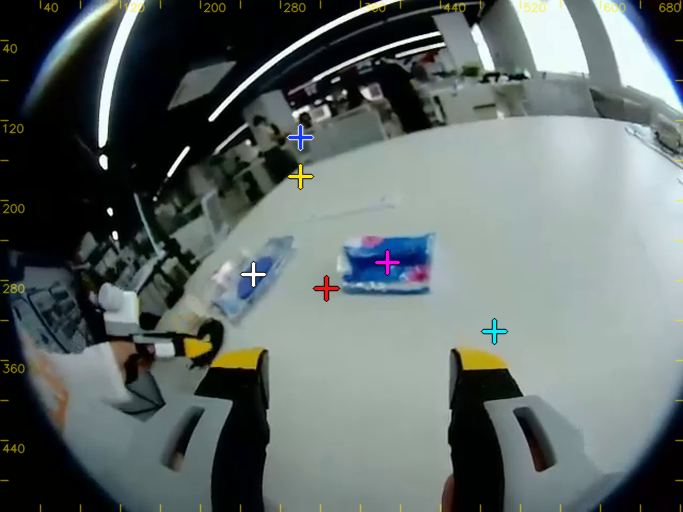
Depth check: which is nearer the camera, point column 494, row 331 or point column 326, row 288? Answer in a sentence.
Point column 494, row 331 is closer to the camera.

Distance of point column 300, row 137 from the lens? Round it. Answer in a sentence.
The camera is 261cm from point column 300, row 137.

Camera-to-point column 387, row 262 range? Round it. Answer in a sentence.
The depth is 31cm.

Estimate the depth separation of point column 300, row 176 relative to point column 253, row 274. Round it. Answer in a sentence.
I'd say 59cm.

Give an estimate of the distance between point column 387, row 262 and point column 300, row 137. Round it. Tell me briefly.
Just about 283cm.

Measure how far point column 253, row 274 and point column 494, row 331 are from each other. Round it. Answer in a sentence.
It comes to 45cm.

